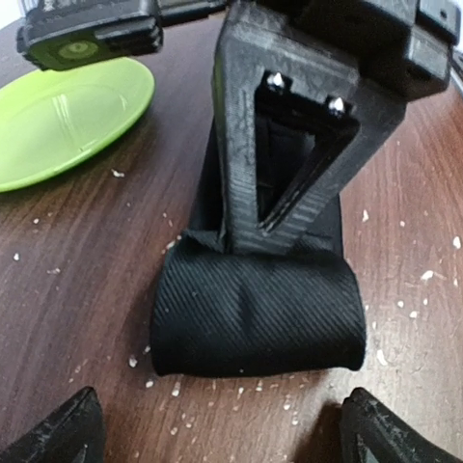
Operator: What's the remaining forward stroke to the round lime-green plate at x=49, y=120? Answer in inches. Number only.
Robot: 5.8
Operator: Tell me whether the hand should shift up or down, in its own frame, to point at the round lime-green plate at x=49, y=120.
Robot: up
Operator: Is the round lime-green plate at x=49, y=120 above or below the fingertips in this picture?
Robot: above
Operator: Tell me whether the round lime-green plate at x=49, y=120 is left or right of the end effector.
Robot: left
